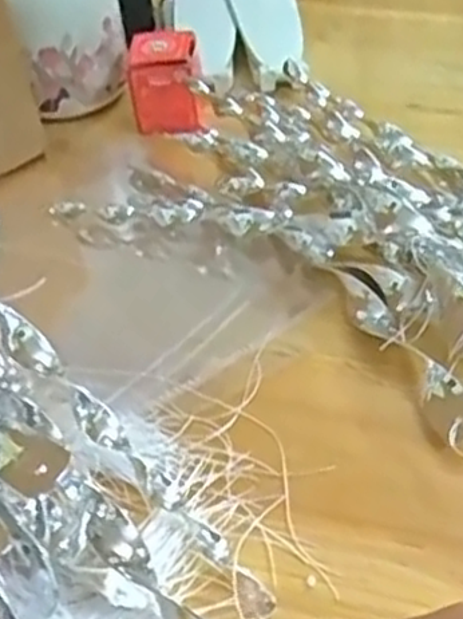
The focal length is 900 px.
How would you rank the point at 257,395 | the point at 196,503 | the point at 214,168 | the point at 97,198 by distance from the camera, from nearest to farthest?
1. the point at 196,503
2. the point at 257,395
3. the point at 214,168
4. the point at 97,198

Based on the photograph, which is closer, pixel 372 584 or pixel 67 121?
pixel 372 584

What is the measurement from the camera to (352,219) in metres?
0.516

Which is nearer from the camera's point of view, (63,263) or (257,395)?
(257,395)

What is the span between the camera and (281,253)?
549 mm

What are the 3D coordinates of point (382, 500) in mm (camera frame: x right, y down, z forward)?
(71, 90, 418)

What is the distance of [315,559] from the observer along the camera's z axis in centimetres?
39.7

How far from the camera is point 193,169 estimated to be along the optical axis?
615 millimetres

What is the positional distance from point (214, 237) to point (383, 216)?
12.4 cm

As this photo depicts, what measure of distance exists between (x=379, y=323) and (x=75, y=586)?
0.202 metres

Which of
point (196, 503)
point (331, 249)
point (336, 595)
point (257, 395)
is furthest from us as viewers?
point (331, 249)

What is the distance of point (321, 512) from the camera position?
415 millimetres

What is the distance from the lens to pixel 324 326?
0.494 meters

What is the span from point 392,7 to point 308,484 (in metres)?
0.479

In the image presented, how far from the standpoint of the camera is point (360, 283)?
49.6 centimetres

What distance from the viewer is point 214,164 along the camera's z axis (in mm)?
608

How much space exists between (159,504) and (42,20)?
13.88 inches

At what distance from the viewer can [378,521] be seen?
1.340ft

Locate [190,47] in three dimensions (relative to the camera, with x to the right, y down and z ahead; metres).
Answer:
(-0.026, -0.172, 0.616)

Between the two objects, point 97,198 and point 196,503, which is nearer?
point 196,503

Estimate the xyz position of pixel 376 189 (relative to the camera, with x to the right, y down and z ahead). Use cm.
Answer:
(7.9, -6.5, 49.3)

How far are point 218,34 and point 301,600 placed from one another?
0.450 meters

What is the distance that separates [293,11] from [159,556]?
1.471ft
